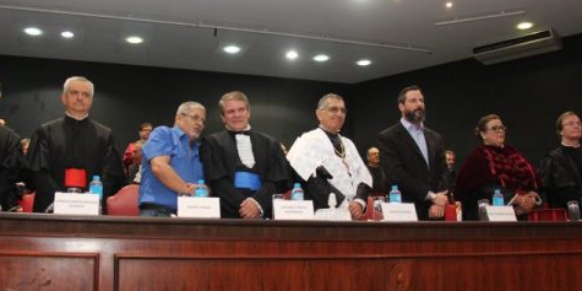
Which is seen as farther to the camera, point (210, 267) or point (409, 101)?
point (409, 101)

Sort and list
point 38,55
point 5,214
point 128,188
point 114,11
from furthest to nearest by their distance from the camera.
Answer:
point 38,55
point 114,11
point 128,188
point 5,214

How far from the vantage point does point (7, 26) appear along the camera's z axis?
263 inches

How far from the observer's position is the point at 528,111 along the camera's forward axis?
775 cm

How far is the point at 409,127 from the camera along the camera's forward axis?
390 cm

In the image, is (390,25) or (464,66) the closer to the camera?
(390,25)

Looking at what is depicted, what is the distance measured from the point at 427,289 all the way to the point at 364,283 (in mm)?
312

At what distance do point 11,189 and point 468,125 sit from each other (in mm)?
6444

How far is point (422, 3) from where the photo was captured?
20.7 ft

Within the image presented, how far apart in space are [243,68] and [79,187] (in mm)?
5876

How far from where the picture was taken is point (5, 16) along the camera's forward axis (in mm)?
6368

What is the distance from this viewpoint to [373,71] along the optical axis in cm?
889

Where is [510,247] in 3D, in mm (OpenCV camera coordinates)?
(1044, 485, 2837)

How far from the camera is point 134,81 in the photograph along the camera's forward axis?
8322mm

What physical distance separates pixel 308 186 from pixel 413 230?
897mm

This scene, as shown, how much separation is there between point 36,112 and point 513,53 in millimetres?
6315

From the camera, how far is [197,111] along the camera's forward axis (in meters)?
3.33

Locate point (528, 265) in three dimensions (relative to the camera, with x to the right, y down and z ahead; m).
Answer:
(1.14, 0.57, 2.85)

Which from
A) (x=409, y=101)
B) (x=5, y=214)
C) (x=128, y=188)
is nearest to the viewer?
(x=5, y=214)

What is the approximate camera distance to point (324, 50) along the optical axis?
7830 mm

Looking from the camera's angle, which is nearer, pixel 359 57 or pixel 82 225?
pixel 82 225

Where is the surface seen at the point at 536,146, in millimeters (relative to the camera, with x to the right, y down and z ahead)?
(3131, 16, 7634)

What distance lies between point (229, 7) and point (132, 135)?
9.18 feet
